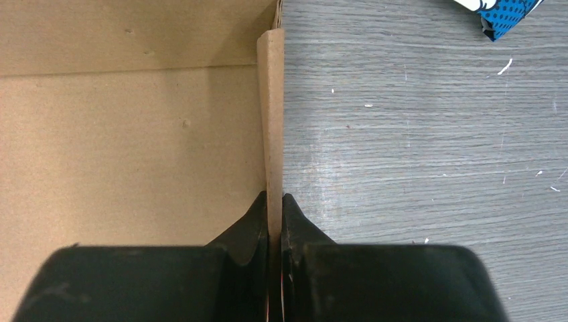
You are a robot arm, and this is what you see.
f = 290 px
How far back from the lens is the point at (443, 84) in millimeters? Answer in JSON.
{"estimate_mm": 164}
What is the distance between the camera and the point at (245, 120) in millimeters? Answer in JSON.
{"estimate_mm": 144}
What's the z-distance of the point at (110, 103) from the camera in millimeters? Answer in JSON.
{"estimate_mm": 133}
